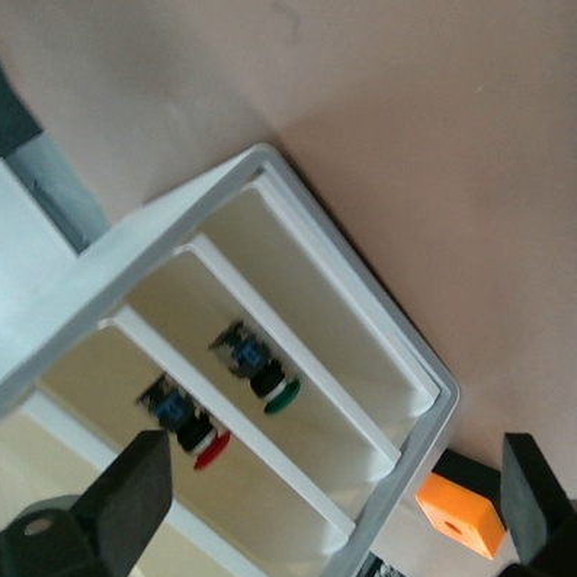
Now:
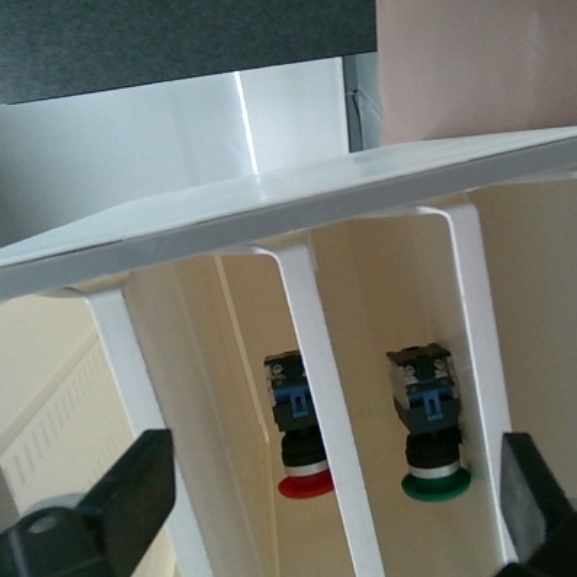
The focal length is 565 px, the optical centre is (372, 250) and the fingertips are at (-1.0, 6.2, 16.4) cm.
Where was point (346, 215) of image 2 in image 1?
[136, 277]
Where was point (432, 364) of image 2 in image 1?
[236, 333]
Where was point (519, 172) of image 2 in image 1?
[215, 202]
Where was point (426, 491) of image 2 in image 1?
[277, 407]
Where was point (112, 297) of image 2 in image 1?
[36, 397]
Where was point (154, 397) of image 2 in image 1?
[97, 440]
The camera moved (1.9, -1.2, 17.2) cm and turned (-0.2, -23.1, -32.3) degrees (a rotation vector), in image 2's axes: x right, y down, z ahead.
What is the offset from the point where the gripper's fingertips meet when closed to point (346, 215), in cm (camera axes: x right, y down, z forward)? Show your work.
In image 1: (136, 277)
Lens distortion: small
Corrected for the turn = (136, 277) rotated by (0.2, 23.1, 32.3) degrees = (386, 213)
Shift in x = 386 - 346 = 40 px
Pixels from centre = 386 - 372 = 14 px
Depth = (focal length * move right - pixels from centre * move ahead) / shift = (565 * 1.9 - 14 * 17.2) / 40 = (1073.5 - 240.8) / 40 = 832.7 / 40 = 20.8 cm
Right of the camera = (x - centre x) * depth / focal length = (346 - 372) * 20.8 / 565 = -1.0 cm
Down from the camera = (y - centre y) * depth / focal length = (215 - 250) * 20.8 / 565 = -1.3 cm
Offset = (right, down, depth) - fingertips = (-1.0, -1.3, 20.8) - (-1.0, 6.2, 16.4) = (0.0, -7.5, 4.4) cm
Is that point where the fingertips would close? no
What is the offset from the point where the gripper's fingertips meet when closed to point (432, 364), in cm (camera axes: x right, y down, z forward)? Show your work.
In image 1: (236, 333)
Lens distortion: small
Corrected for the turn = (236, 333) rotated by (0.2, 23.1, 32.3) degrees = (433, 308)
Shift in y = 308 - 364 = -56 px
Pixels from centre = 308 - 250 = 58 px
Depth = (focal length * move down - pixels from centre * move ahead) / shift = (565 * (-1.2) - 58 * 17.2) / (-56) = (-678 - 997.6) / (-56) = -1675.6 / (-56) = 29.9 cm
Right of the camera = (x - centre x) * depth / focal length = (432 - 372) * 29.9 / 565 = 3.2 cm
Down from the camera = (y - centre y) * depth / focal length = (364 - 250) * 29.9 / 565 = 6.0 cm
Offset = (right, down, depth) - fingertips = (3.2, 6.0, 29.9) - (-1.0, 6.2, 16.4) = (4.2, -0.2, 13.5) cm
Is that point where the fingertips would close? no
